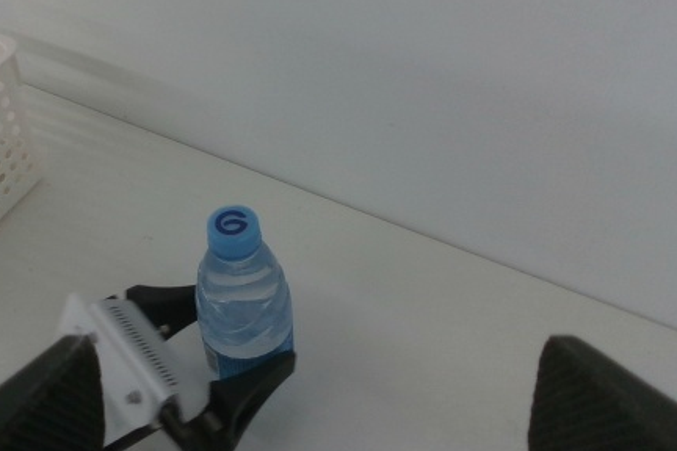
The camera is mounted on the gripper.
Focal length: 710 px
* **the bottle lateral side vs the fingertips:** left
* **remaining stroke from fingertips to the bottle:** 28.0 cm
